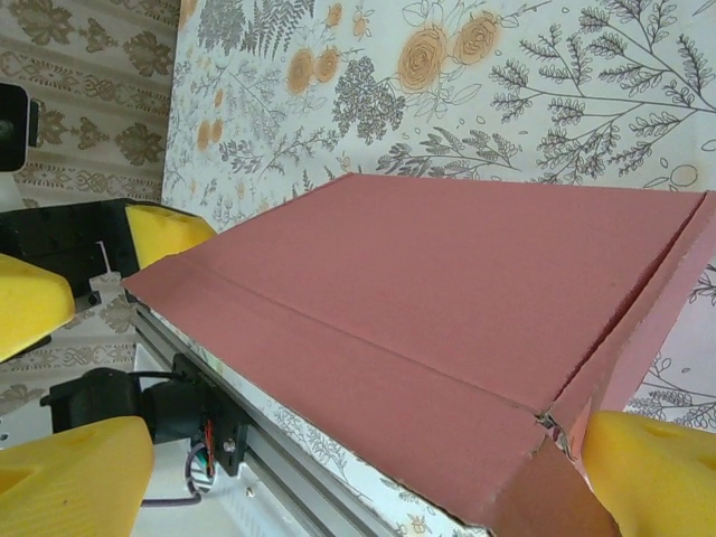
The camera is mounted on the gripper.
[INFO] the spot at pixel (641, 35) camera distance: 189 millimetres.
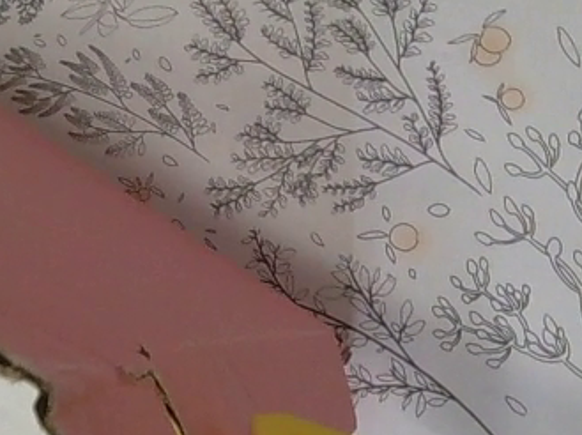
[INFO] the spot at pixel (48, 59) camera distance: 265 millimetres.
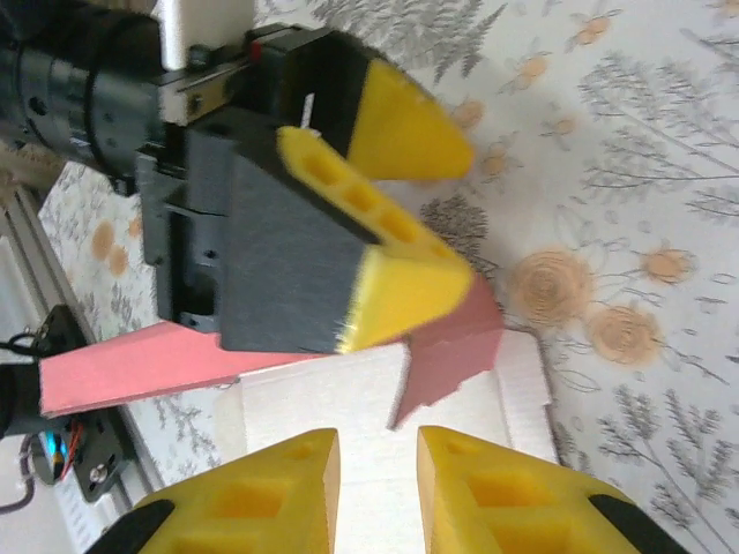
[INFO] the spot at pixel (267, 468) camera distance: 73 millimetres.
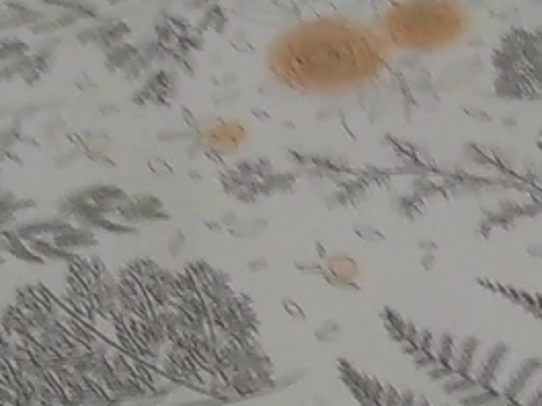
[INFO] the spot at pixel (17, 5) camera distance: 322 millimetres.
